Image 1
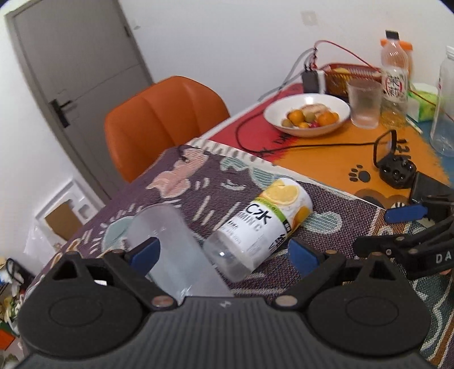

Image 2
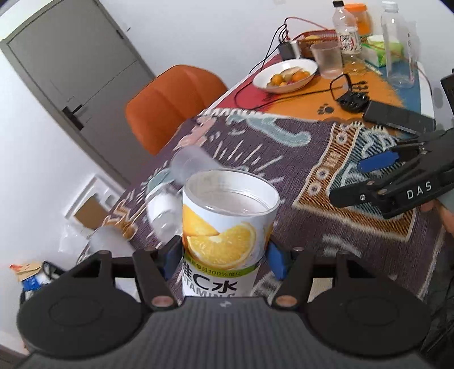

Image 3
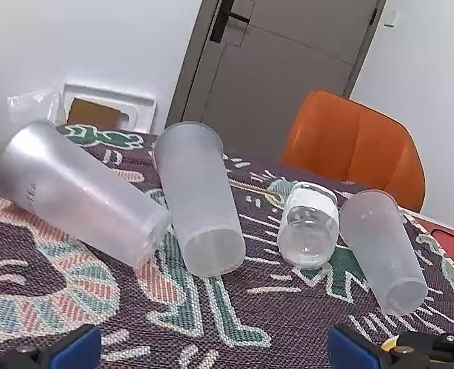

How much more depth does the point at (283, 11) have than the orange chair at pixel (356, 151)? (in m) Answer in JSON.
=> {"value_m": 0.658}
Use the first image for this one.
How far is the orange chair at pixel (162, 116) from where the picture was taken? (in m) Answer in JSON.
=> {"value_m": 0.725}
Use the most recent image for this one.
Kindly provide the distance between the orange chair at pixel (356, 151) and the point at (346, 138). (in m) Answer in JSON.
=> {"value_m": 0.052}
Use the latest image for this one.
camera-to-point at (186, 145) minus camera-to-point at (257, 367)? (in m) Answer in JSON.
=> {"value_m": 0.159}
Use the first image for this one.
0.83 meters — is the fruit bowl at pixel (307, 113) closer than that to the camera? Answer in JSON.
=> {"value": true}
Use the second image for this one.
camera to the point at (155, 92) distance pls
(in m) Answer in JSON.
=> {"value_m": 0.817}
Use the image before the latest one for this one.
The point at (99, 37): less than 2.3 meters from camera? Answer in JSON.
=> {"value": true}
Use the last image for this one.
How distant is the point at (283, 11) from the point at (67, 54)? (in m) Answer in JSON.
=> {"value_m": 1.024}
